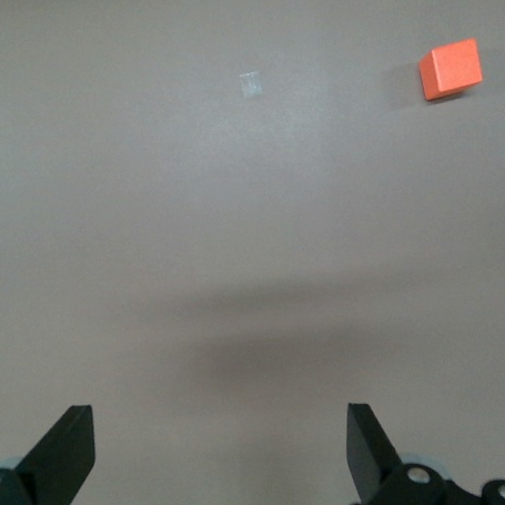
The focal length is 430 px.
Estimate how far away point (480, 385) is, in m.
0.581
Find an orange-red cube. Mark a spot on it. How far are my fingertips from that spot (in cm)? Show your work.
Where the fingertips would meet: pixel (221, 412), depth ≈ 16.4 cm
Orange-red cube: pixel (451, 69), depth ≈ 48.0 cm
Ahead = object depth − fingertip depth = 48.0 − 16.4 = 31.6 cm
Right of the fingertips ≈ 23.8 cm
Down from the fingertips ≈ -26.6 cm
Straight-line distance = √(ahead² + right² + down²) = √(31.6² + 23.8² + (-26.6)²) = 47.7 cm
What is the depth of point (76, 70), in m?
0.554
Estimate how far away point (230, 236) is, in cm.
57.3
